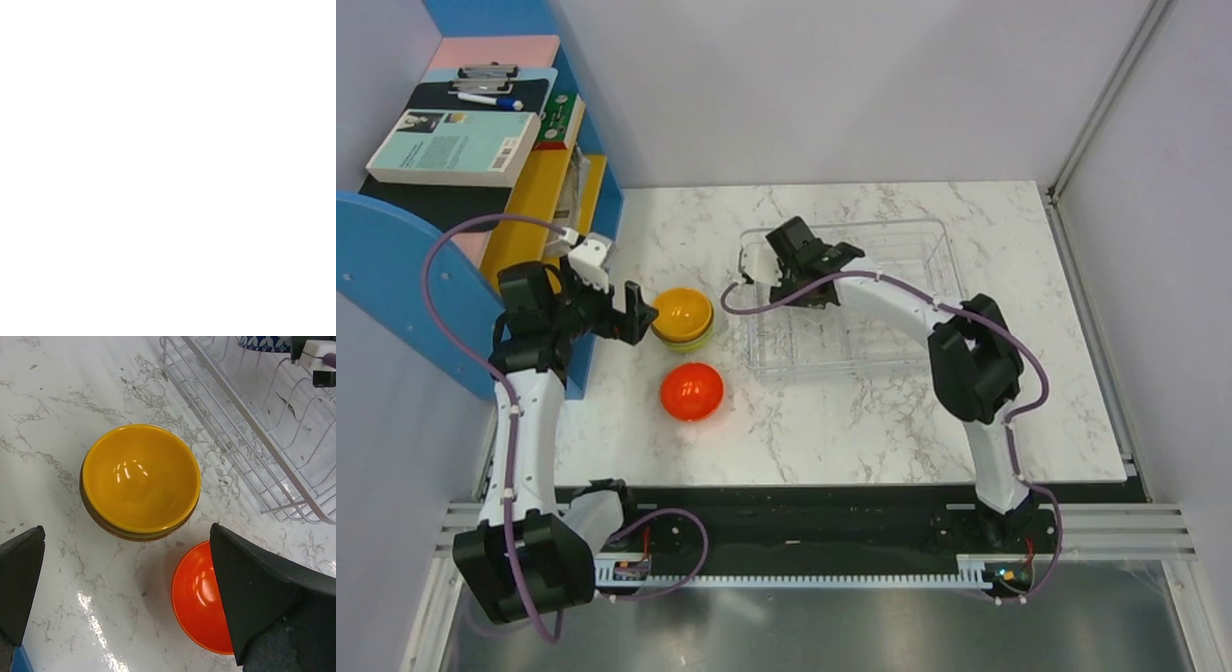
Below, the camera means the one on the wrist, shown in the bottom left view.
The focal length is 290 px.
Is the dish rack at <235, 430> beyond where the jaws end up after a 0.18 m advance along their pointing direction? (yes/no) Yes.
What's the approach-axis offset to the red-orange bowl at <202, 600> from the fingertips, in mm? 32 mm.
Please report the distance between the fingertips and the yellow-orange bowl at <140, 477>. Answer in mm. 160 mm.
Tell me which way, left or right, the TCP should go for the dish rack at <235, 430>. Right.
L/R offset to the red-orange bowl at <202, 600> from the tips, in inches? Right: 3.2 in.
